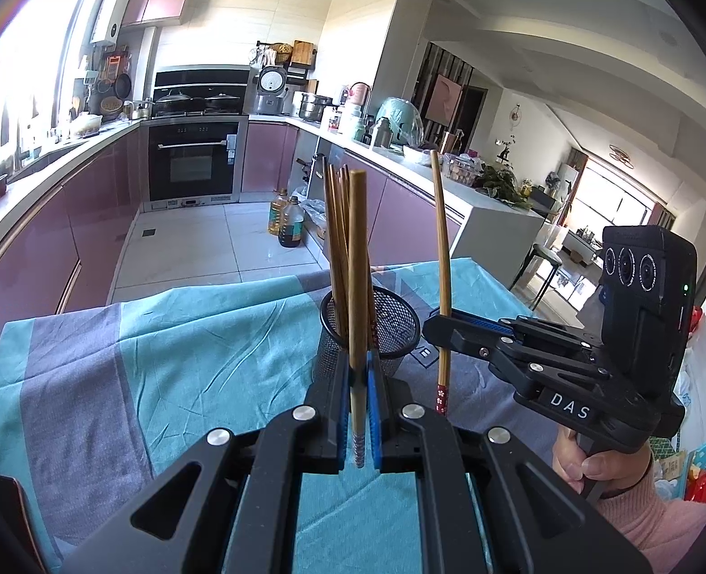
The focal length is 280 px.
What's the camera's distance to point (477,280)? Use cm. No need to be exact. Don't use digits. fifty-four centimetres
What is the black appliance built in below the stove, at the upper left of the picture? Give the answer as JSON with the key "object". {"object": "oven"}
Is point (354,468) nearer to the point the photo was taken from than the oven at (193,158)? yes
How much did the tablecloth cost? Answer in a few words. Can't tell from the photo
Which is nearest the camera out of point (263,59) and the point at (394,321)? the point at (394,321)
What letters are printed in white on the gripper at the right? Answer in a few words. The letters DAS
